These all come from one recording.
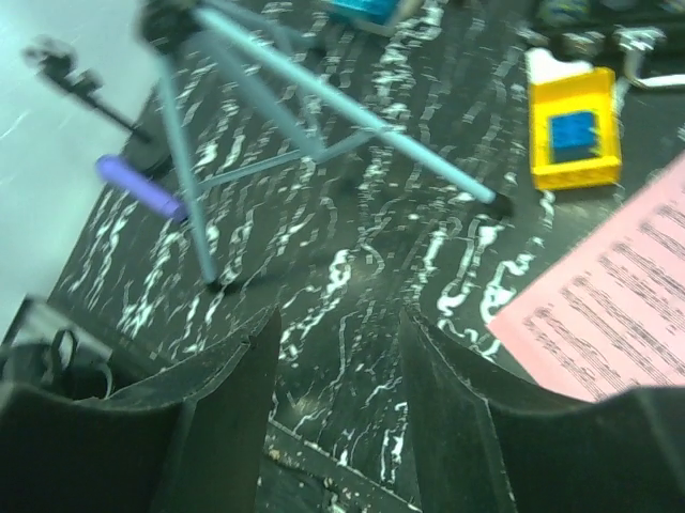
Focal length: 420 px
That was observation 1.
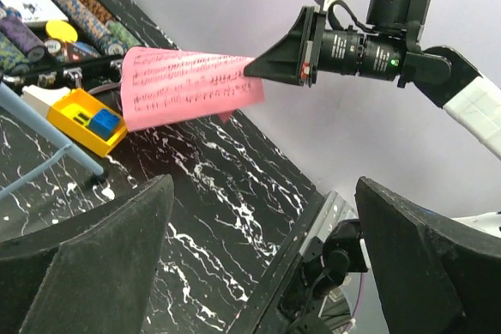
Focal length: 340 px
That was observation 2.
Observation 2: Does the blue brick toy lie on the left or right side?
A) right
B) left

B) left

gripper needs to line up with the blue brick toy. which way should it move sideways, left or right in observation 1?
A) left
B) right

B) right

